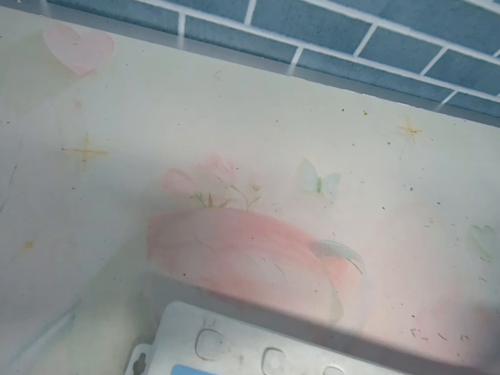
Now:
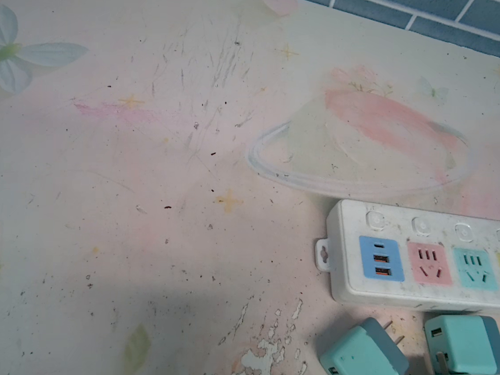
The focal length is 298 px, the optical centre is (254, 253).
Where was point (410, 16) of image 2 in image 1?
[294, 48]
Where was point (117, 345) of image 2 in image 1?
out of view
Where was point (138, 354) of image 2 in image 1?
out of view
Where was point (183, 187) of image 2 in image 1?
out of view
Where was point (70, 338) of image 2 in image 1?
out of view
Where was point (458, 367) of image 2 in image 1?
out of view
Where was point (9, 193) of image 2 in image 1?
out of view
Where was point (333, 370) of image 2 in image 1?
out of view
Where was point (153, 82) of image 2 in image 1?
out of view
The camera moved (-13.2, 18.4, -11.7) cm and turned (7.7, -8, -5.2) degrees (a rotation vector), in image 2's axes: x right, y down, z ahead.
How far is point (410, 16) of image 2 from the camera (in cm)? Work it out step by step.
Match in image 1: (294, 48)
Lens distortion: small, but non-square pixels can throw off triangulation
Depth by eye ≈ 46.2 cm
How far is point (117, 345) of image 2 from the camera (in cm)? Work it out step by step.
Match in image 1: out of view, so can't triangulate
Depth by eye ≈ 20.9 cm
